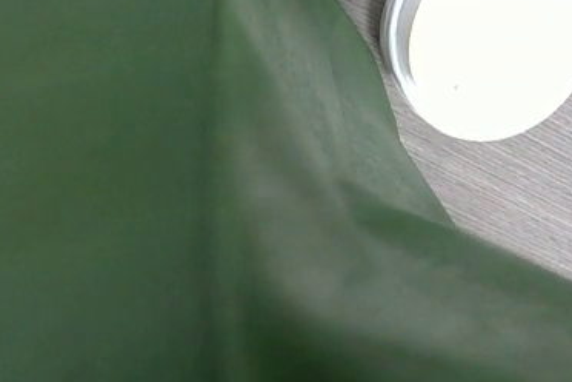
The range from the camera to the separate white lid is 240 mm.
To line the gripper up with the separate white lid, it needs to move 85 mm right.
